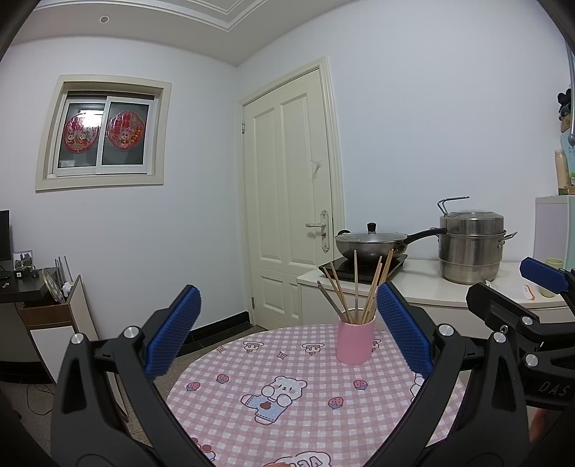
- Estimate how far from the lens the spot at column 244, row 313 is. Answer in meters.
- 1.92 meters.
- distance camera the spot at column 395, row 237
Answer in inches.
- 34 inches.
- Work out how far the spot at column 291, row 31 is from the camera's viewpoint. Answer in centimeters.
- 138 centimeters.
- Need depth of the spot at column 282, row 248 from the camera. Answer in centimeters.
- 161 centimeters.
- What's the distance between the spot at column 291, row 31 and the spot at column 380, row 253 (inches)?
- 74 inches.
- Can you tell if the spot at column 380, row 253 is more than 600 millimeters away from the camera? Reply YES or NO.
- YES.
